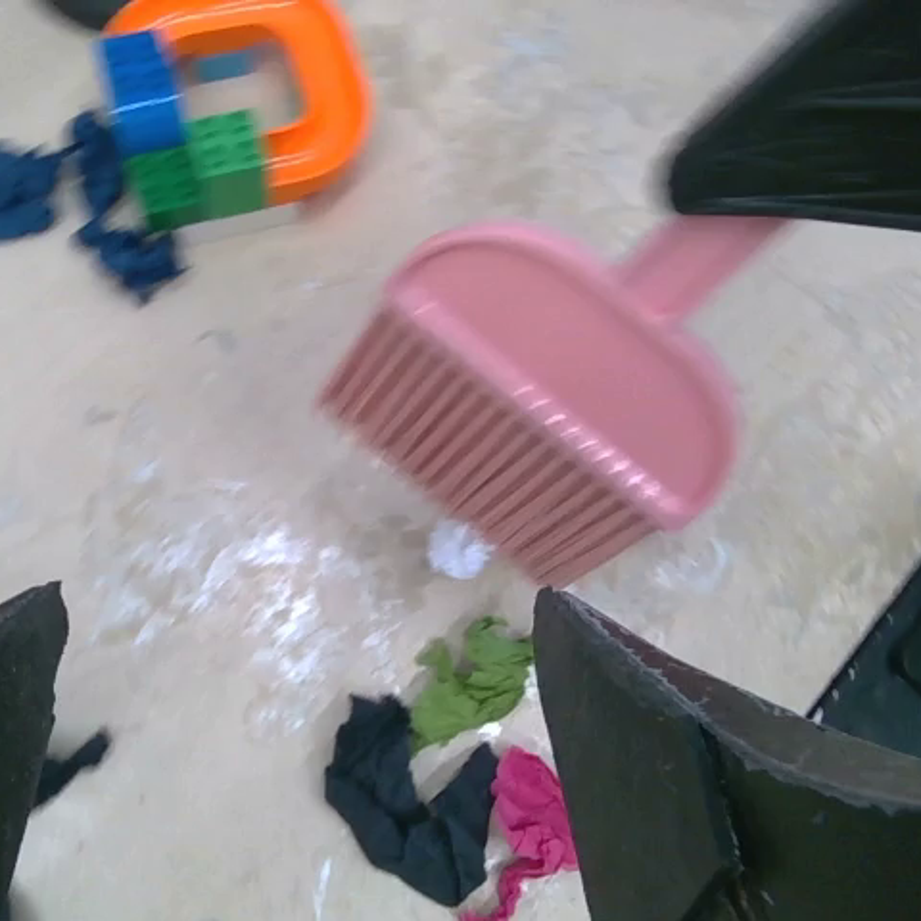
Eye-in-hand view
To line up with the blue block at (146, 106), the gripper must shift left.
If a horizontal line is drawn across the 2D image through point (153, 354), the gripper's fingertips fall below it.
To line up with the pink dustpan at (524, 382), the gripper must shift right.
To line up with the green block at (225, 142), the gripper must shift left.
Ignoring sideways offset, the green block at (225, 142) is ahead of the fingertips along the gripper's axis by 28.6 centimeters.
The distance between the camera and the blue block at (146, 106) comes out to 38.3 centimeters.
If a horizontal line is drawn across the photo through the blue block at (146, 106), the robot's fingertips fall below it.
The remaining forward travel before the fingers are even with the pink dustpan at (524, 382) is 10.4 centimeters.
